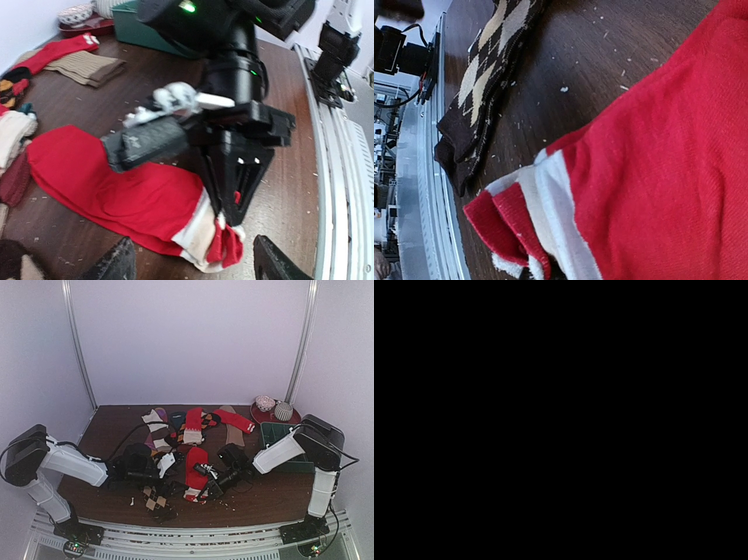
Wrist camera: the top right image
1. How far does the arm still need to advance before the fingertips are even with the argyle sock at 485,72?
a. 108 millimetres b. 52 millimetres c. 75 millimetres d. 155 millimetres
a. 108 millimetres
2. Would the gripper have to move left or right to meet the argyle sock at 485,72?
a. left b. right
a. left
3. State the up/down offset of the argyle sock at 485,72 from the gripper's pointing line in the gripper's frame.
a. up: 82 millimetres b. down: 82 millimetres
a. up: 82 millimetres
